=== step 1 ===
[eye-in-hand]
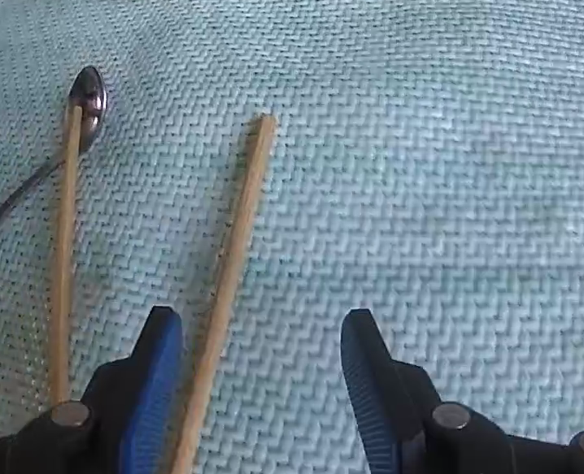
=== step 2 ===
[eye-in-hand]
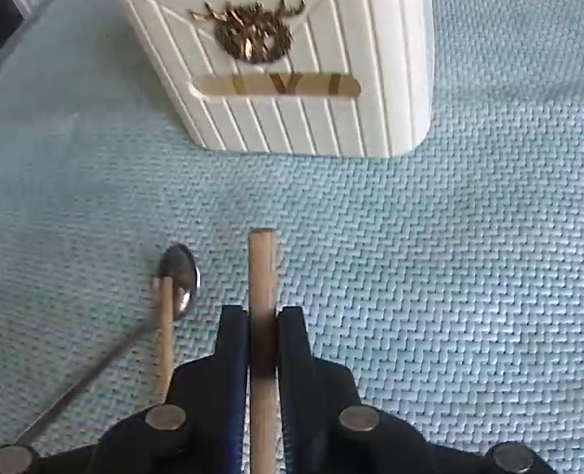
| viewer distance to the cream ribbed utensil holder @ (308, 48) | 22.7 centimeters |
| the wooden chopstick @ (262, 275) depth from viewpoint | 12.7 centimeters |
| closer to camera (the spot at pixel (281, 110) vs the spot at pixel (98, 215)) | the spot at pixel (281, 110) |
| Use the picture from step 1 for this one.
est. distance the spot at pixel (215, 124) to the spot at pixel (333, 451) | 14.1 centimeters |
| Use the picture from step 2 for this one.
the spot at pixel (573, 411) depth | 19.1 centimeters |
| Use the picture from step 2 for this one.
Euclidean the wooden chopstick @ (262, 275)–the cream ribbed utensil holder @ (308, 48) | 14.2 centimeters |
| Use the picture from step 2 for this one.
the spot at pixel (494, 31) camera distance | 32.9 centimeters |
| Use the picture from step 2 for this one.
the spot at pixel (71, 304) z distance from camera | 28.4 centimeters |
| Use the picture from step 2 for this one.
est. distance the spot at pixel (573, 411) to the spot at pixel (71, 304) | 28.0 centimeters |
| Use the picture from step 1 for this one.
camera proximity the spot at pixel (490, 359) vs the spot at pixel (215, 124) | the spot at pixel (490, 359) |
